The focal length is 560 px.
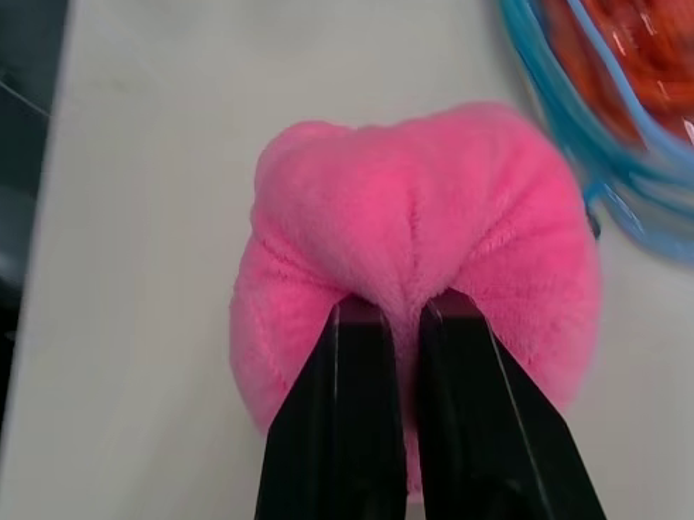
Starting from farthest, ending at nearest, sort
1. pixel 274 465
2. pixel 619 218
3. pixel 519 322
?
pixel 619 218 → pixel 519 322 → pixel 274 465

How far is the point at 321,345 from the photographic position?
0.241 feet

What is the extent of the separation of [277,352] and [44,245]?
0.570 feet

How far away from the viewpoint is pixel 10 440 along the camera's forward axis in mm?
189

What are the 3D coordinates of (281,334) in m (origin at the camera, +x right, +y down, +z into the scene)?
(-0.011, 0.013, 0.098)

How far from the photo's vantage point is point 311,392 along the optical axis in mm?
69

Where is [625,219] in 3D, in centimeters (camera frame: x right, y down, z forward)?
(9.0, -1.3, 17.9)

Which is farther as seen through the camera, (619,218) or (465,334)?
(619,218)

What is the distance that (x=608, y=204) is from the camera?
183 mm

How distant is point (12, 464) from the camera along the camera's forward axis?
0.605 feet

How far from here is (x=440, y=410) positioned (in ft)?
0.219

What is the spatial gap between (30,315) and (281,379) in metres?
0.159

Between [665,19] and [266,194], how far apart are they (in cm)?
16.7

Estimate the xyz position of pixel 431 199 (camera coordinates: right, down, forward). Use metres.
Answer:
(0.014, -0.010, 0.089)

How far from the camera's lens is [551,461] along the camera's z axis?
0.199 feet

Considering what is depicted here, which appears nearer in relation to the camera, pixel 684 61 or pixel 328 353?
pixel 328 353

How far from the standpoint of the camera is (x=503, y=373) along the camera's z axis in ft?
0.226

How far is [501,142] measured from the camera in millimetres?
103

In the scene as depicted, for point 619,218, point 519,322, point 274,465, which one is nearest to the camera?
point 274,465

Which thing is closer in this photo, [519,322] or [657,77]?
[519,322]

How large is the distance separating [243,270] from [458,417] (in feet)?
0.186
